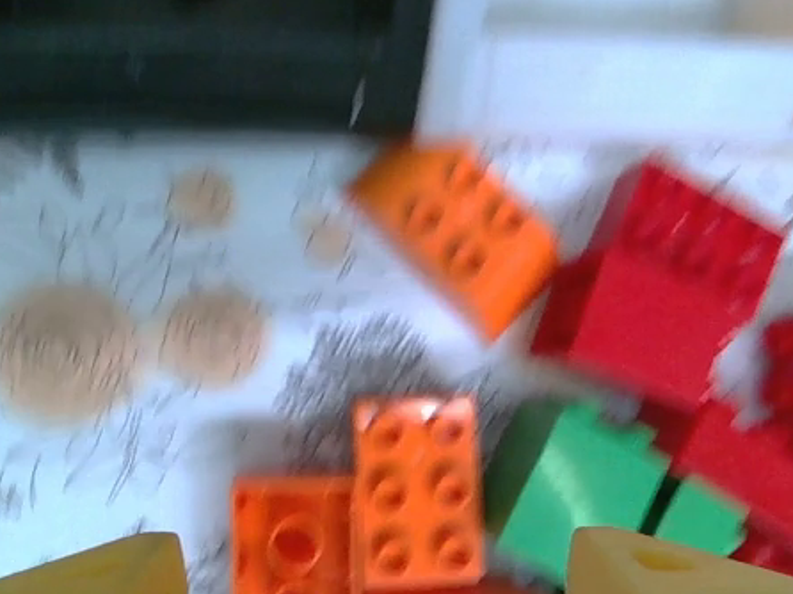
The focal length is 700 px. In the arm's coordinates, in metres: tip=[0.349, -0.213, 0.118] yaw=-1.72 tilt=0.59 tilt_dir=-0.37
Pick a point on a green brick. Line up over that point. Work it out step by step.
Green brick: at (568, 470)
Where the gripper would land: (327, 483)
Offset right in the image ≈ 0.059 m
Offset up in the image ≈ 0.003 m
Image right, in the arm's axes = (cos(yaw), sin(yaw)) = (cos(-1.72), sin(-1.72)) = (-0.149, -0.989)
Image up, in the arm's axes = (-sin(yaw), cos(yaw)) = (0.989, -0.149)
Move = offset right * image right + offset up * image up = 0.059 * (-0.149, -0.989) + 0.003 * (0.989, -0.149) = (-0.006, -0.059) m
New position = tip + move = (0.349, -0.213) + (-0.006, -0.059) = (0.343, -0.272) m
Length of the move = sqrt((-0.006)^2 + (-0.059)^2) = 0.059 m
Already lined up (within 0.02 m)? 0.059 >= 0.02, so no
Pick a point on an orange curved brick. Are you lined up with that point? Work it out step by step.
Orange curved brick: at (450, 216)
Where the gripper would land: (327, 483)
Offset right in the image ≈ 0.033 m
Offset up in the image ≈ 0.070 m
Image right, in the arm's axes = (cos(yaw), sin(yaw)) = (cos(-1.72), sin(-1.72)) = (-0.149, -0.989)
Image up, in the arm's axes = (-sin(yaw), cos(yaw)) = (0.989, -0.149)
Move = offset right * image right + offset up * image up = 0.033 * (-0.149, -0.989) + 0.070 * (0.989, -0.149) = (0.064, -0.043) m
New position = tip + move = (0.349, -0.213) + (0.064, -0.043) = (0.413, -0.256) m
Length of the move = sqrt(0.064^2 + (-0.043)^2) = 0.077 m
Lined up (within 0.02 m)? 0.077 >= 0.02, so no
